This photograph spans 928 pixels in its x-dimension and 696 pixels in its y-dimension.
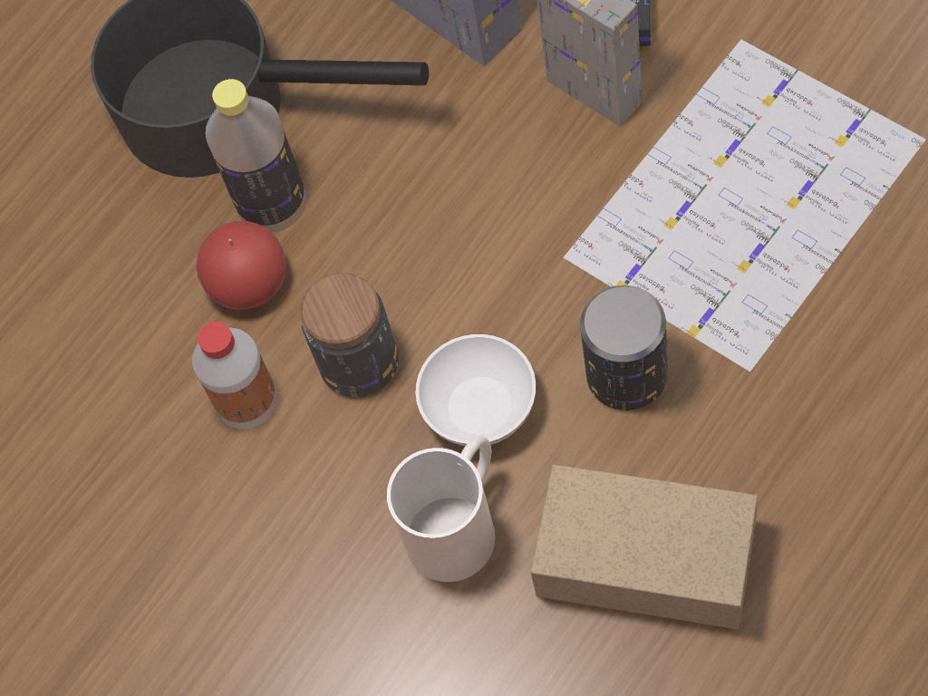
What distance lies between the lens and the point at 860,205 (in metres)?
1.794

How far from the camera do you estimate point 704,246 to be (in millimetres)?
1793

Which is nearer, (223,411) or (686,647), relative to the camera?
(686,647)

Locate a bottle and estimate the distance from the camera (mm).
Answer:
[255,159], 1736 mm

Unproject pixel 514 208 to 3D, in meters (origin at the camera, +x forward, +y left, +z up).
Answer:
(1.834, -0.048, 0.133)

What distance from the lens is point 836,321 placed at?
1744mm

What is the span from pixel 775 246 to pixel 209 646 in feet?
2.081

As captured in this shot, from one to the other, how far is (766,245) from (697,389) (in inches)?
6.36

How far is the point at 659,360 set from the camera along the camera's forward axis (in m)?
1.663

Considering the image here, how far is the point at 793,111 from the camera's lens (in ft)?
6.059

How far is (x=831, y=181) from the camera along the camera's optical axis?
1.808 metres

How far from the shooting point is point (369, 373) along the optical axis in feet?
5.650

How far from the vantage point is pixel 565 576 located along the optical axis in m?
1.599

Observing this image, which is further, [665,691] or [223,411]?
[223,411]

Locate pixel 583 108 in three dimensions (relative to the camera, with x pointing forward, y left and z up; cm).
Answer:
(187.6, -11.7, 23.5)

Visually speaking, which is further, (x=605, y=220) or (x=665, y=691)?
(x=605, y=220)

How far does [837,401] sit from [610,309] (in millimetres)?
230

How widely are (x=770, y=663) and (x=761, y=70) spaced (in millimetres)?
599
